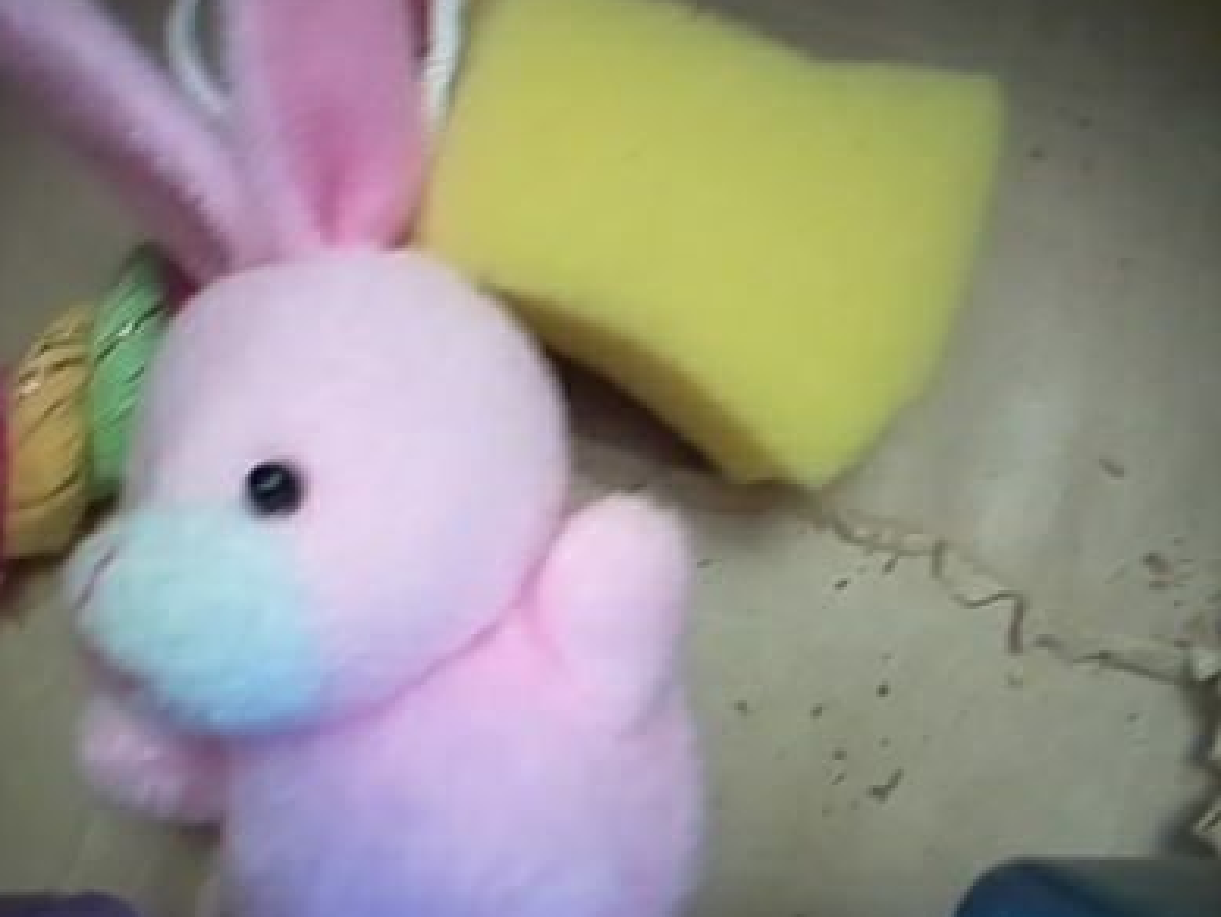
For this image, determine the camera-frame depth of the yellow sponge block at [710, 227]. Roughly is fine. About 9 cm
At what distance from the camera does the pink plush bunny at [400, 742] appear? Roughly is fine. About 8 cm
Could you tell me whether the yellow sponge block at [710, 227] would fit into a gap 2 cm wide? No
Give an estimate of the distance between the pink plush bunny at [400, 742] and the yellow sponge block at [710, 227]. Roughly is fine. About 5 cm
